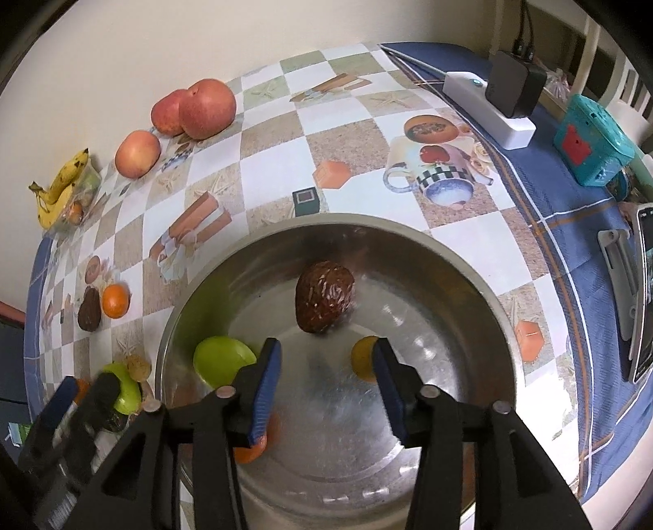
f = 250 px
true distance the bowl at [497, 310] to point [318, 350]: 112 mm
further back: point [257, 492] or point [137, 233]: point [137, 233]
point [365, 186] minus point [286, 415] depth: 46 mm
Euclidean point [404, 396]–point [257, 492]: 149 mm
nearer item, point [318, 350] vs the bowl at [497, 310]: the bowl at [497, 310]
